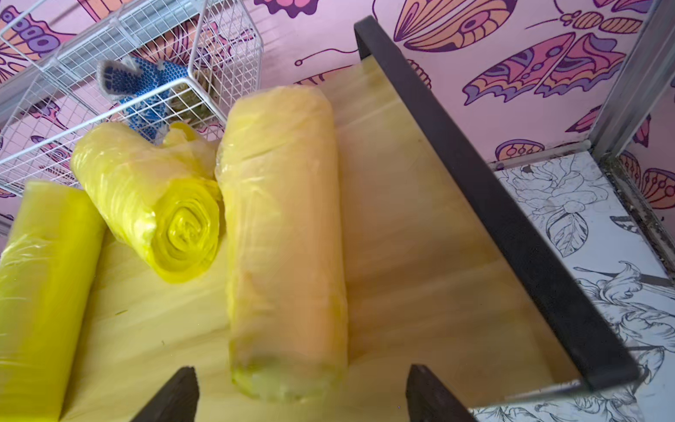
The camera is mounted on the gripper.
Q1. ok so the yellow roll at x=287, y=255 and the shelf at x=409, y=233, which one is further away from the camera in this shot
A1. The shelf.

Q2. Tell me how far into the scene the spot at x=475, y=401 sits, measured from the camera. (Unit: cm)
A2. 10.4 cm.

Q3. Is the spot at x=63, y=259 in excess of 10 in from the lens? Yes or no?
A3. No.

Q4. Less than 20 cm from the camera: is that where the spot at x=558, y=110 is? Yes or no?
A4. No.

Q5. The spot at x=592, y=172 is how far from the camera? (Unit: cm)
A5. 48.7 cm.

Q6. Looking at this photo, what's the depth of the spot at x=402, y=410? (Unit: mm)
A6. 108 mm.

